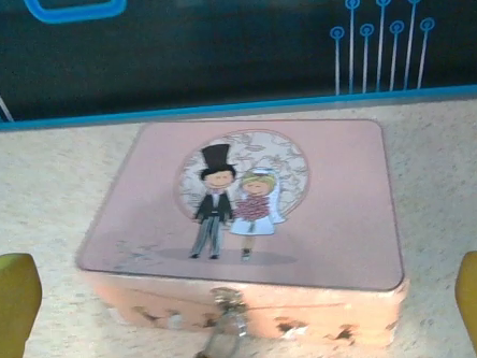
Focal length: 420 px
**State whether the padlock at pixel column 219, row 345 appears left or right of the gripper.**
Left

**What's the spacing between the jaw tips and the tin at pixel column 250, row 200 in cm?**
25.4cm

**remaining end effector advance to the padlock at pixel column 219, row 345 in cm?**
15.5cm

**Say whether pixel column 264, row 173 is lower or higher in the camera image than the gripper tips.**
Higher

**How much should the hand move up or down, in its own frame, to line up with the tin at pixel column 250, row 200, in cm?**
14.0cm down

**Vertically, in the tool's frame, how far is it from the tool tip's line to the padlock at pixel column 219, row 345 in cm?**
24.4cm down

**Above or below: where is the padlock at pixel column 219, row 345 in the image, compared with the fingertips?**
Below

